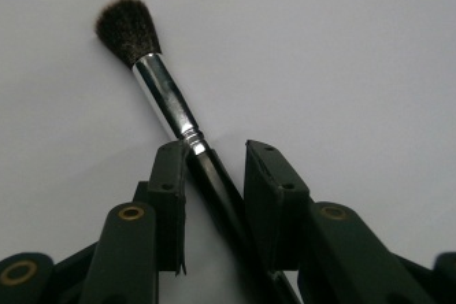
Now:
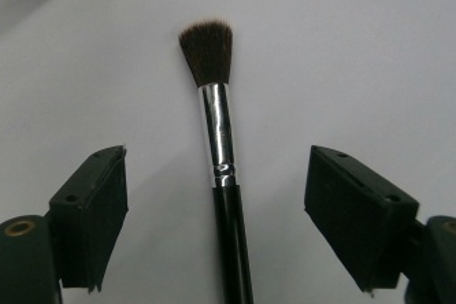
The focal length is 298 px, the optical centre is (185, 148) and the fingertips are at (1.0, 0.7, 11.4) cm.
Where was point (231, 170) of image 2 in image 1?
[199, 135]
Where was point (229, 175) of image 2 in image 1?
[199, 140]
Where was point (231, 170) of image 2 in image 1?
[199, 135]
